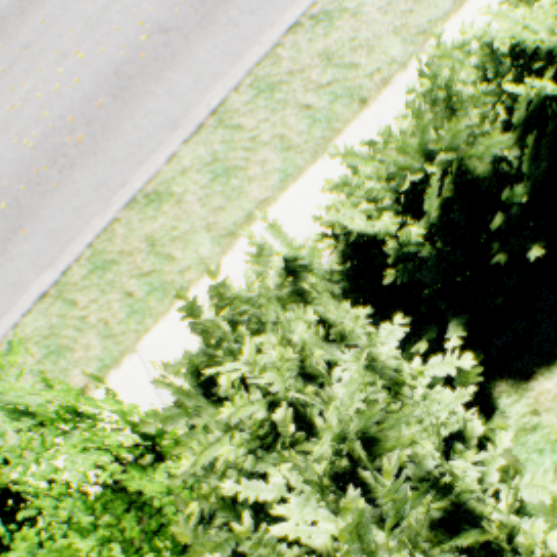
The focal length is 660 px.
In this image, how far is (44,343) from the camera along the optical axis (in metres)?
8.06

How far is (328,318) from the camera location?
4.72m

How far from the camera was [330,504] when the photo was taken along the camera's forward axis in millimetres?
3475

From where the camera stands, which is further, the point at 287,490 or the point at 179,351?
the point at 179,351

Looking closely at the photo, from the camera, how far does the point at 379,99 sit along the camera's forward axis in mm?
6583

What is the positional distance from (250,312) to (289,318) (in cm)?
35

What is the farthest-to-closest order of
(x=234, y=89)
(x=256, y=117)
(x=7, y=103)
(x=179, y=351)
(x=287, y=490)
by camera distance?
(x=7, y=103) > (x=234, y=89) > (x=256, y=117) > (x=179, y=351) > (x=287, y=490)

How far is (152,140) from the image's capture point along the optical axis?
9018 mm

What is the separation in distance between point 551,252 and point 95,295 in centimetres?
511

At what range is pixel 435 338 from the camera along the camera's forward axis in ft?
14.8

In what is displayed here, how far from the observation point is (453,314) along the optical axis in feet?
14.7

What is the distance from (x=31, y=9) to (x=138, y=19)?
11.8 feet

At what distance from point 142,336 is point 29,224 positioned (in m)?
3.65

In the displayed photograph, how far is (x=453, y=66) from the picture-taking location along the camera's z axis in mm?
4578

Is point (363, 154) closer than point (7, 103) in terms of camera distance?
Yes

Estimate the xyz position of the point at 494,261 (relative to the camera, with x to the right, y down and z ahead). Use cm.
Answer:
(144, -12, 429)

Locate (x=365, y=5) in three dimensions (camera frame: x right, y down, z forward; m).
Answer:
(0.98, -2.74, 7.46)

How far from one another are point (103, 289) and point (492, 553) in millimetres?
5673

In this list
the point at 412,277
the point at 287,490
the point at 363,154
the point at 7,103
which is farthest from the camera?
the point at 7,103

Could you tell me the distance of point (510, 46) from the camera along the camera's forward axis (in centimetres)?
460

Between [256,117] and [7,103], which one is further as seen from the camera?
[7,103]

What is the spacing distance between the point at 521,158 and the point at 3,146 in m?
9.16

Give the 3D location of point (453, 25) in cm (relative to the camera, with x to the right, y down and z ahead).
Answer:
(167, -228, 646)
